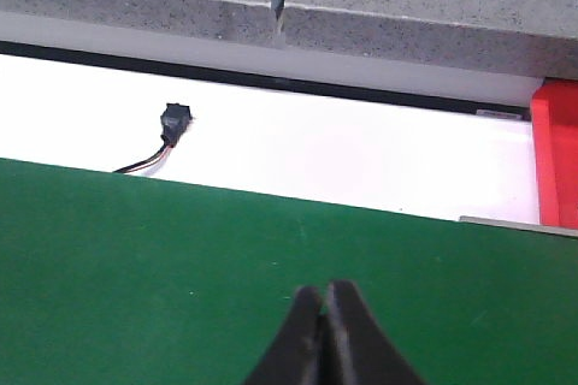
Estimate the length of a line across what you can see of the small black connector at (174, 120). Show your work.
Physical size ≈ 3.7 cm
Edge pixels: (164, 142), (182, 105)
Size in pixels = √((182 - 164)² + (142 - 105)²) = 41 px
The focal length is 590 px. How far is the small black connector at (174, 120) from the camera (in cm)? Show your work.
Depth = focal length · physical size / size in pixels = 590 · 3.7 / 41 = 53.2 cm
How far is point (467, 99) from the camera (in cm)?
53.0
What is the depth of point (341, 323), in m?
0.095
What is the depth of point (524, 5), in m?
0.465
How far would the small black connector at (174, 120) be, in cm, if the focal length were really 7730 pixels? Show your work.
Depth = focal length · physical size / size in pixels = 7730 · 3.7 / 41 = 697.6 cm
